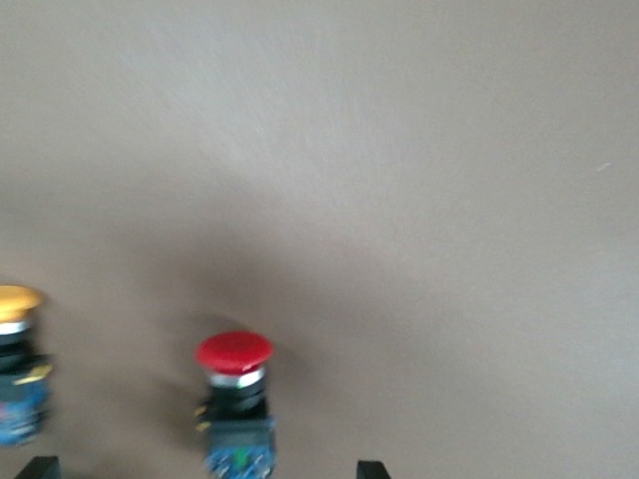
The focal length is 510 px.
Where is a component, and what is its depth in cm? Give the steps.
Position in the image: (236, 421)
Edge pixels: (196, 411), (267, 409)
Size in pixels = √((267 − 196)² + (411 − 409)²) = 71 px
Actual size ≈ 3.9 cm
Depth = focal length × actual size / size in pixels = 510 × 3.9 / 71 = 28.0 cm
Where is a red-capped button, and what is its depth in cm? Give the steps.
Position in the image: (230, 352)
Edge pixels: (196, 353), (271, 353)
Size in pixels = 271 − 196 = 75 px
Actual size ≈ 3.8 cm
Depth = focal length × actual size / size in pixels = 510 × 3.8 / 75 = 25.8 cm
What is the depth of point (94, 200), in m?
0.267
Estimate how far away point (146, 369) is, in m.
0.286
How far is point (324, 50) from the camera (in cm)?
25.2
